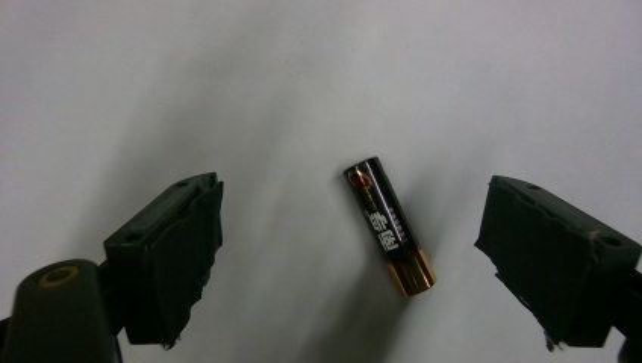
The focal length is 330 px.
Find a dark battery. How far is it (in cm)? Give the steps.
Location: (405, 256)
Opposite edges: (360, 164), (421, 290)
Apparent size = √((421 − 360)² + (290 − 164)²) = 140 px
True size ≈ 4.8 cm
Distance from the camera = focal length × true size ÷ apparent size = 330 × 4.8 ÷ 140 = 11.3 cm
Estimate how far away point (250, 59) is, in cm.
13.0
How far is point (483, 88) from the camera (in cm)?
12.8
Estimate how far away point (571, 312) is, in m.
0.07
